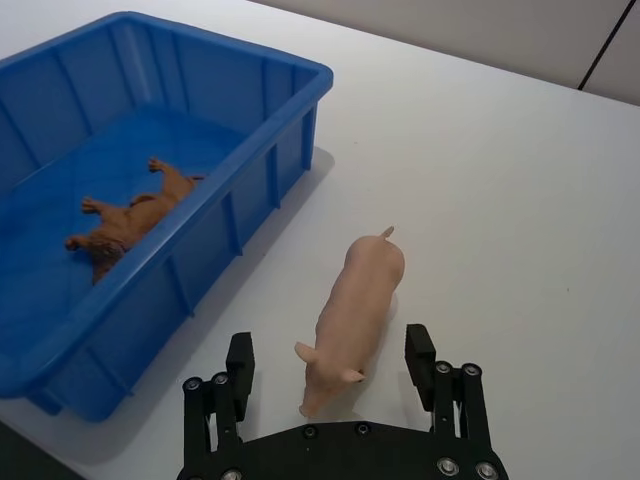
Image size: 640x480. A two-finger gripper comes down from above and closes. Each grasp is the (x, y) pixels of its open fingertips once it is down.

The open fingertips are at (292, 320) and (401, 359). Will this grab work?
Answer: Yes

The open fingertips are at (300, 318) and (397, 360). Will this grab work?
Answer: Yes

